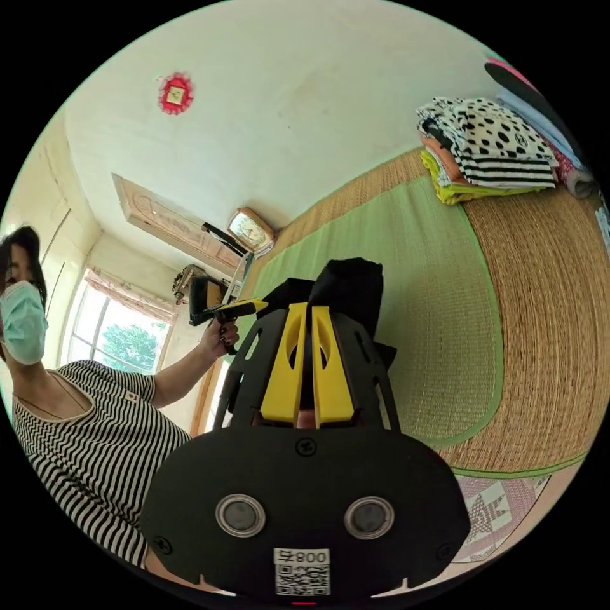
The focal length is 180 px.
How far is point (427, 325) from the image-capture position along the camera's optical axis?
0.283m

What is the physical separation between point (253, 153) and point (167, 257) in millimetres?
2441

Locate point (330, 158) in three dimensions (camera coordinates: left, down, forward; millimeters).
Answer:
(-107, -678, 631)

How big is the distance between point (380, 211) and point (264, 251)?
0.915 meters

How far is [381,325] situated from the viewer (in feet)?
1.175

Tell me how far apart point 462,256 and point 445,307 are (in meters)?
0.118

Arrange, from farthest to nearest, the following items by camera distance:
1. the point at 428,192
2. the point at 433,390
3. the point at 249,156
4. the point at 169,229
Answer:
the point at 169,229
the point at 249,156
the point at 428,192
the point at 433,390

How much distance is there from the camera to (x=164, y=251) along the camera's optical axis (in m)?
2.043

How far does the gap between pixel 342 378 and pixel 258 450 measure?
0.142ft

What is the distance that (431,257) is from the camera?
32.0cm

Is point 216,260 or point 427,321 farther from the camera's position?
point 216,260

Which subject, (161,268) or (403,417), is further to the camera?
(161,268)

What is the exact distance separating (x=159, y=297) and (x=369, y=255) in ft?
10.647

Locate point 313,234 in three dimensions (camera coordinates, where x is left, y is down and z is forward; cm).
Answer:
(-3.0, -34.2, 77.0)

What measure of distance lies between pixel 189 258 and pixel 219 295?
0.684 metres

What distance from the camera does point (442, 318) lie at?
265 millimetres

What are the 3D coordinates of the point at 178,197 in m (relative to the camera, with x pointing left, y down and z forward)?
(1.014, -0.873, 1.017)

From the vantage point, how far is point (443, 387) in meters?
0.219

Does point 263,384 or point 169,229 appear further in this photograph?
point 169,229

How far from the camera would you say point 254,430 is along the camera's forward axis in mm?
48

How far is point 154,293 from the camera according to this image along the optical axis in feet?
7.544

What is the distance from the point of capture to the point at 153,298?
7.427ft

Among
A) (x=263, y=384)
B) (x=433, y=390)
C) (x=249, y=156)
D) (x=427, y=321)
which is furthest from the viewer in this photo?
(x=249, y=156)
